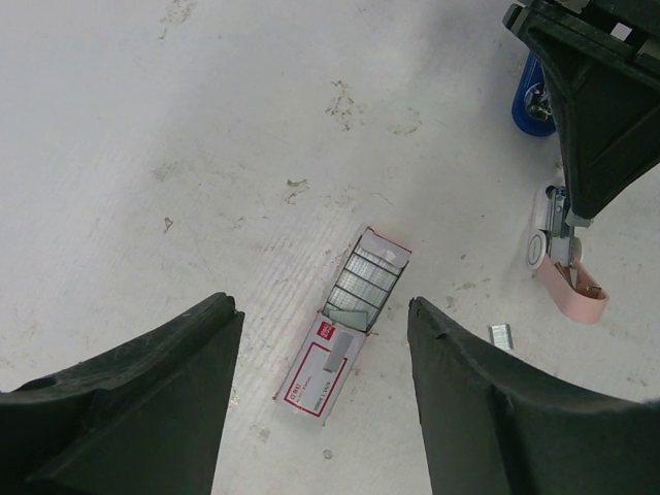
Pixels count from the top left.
How far is the spot at pixel (448,267) located from the staple box located at (344,325)?
Around 8.4 centimeters.
How far is the spot at pixel (101,227) located from the spot at pixel (333,231)?
Around 16.9 centimeters.
How far is the spot at pixel (594,318) located from the spot at pixel (585,105)?
Around 12.1 centimeters.
How far is the spot at pixel (255,125) located from the spot at pixel (347,378)?
Around 19.3 centimeters.
How far does the staple box located at (344,325) lie from the point of view of this shot?
It's 29.4 centimeters away.
What's the range from the camera to the spot at pixel (333,231)?
Approximately 31.8 centimeters.
